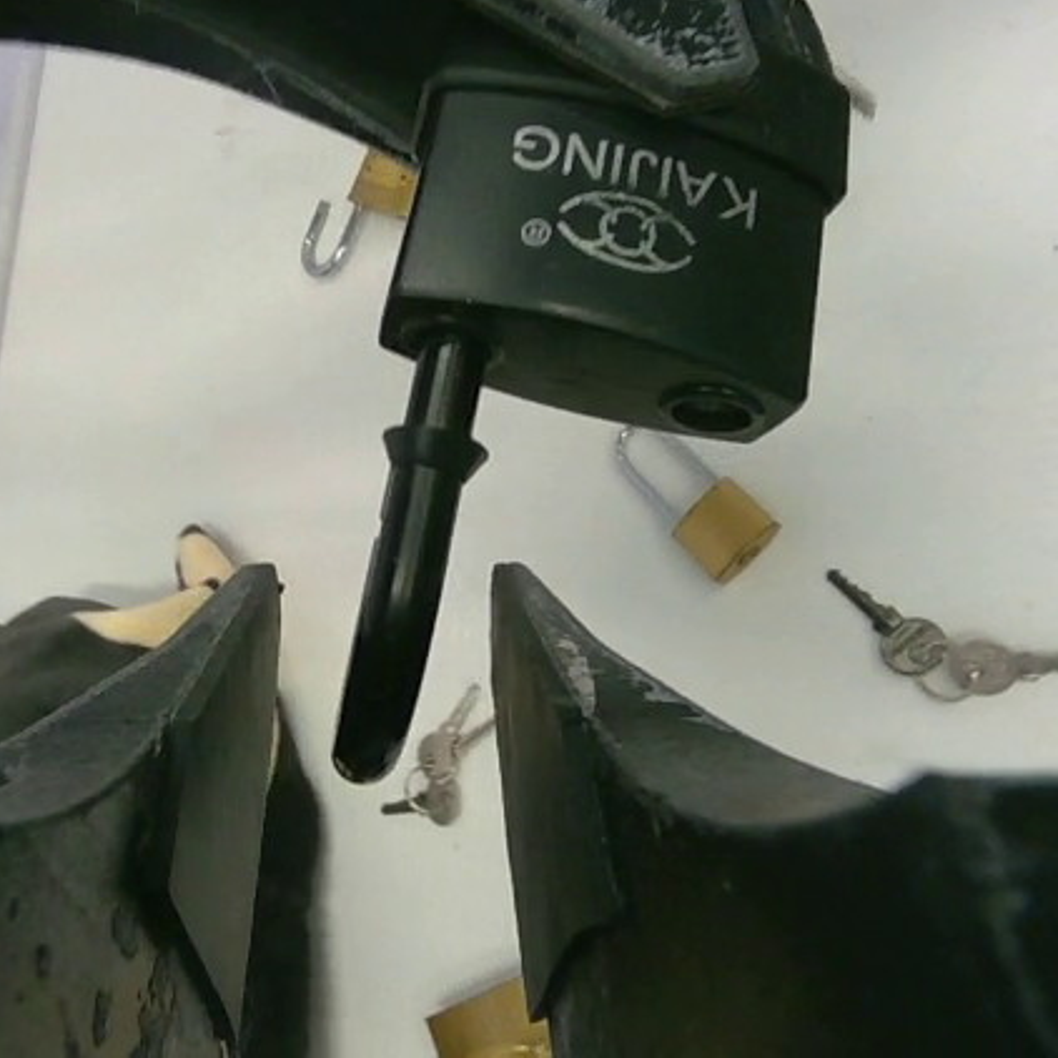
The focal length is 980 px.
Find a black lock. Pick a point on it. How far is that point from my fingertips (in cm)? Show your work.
Where the fingertips would meet: at (381, 581), depth: about 14.9 cm
Black lock: at (612, 256), depth: about 11.2 cm
Forward = object depth - fingertip depth = 11.2 - 14.9 = -3.7 cm
Right of the fingertips: about 2.7 cm
Down from the fingertips: about -4.2 cm
Total distance = sqrt(forward^2 + right^2 + down^2) = sqrt((-3.7)^2 + 2.7^2 + (-4.2)^2) = 6.2 cm
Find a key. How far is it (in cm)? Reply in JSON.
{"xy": [913, 645], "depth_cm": 31.3}
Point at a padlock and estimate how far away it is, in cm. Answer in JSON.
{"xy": [723, 530], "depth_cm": 34.9}
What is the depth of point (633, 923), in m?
0.062
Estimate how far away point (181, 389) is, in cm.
57.8
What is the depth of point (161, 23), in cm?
15.1
